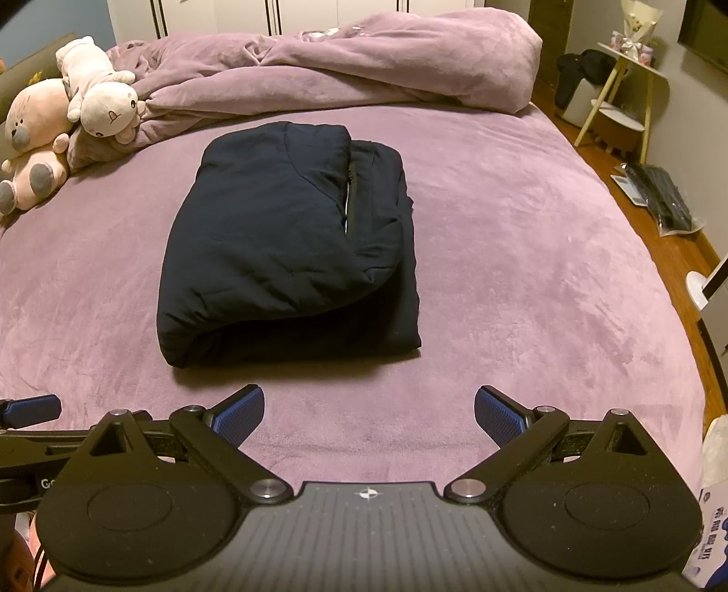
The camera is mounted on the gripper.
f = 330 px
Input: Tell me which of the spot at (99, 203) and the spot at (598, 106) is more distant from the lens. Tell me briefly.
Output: The spot at (598, 106), I'd say.
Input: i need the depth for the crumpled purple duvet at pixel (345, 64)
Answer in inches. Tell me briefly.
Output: Roughly 24.7 inches.
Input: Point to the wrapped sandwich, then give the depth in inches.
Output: I can't answer that: there isn't a wrapped sandwich in the photo.
